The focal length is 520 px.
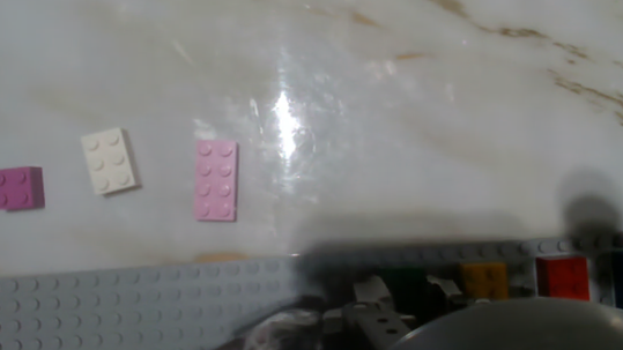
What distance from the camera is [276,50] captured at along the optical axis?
0.219m

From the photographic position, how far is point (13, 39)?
216 mm

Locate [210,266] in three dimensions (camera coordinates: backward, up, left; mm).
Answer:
(-213, -37, 41)

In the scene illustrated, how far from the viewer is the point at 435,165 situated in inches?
8.62

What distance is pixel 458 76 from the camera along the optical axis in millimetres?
220

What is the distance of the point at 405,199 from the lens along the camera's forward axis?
218 mm

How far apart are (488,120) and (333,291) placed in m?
0.096

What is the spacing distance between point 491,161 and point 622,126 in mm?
57

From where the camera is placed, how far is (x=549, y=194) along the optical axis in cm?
22.0

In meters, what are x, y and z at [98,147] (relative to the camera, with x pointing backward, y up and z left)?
(-0.207, 0.011, 0.084)

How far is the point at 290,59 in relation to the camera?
0.719 ft

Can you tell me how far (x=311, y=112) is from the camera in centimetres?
21.9

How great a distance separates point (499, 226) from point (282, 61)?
114 millimetres

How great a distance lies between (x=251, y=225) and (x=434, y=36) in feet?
0.362

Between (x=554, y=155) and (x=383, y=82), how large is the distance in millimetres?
78

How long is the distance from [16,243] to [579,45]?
0.811 feet

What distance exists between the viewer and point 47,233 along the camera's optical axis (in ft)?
0.702

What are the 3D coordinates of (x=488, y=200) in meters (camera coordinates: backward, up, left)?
(-0.219, -0.011, -0.074)
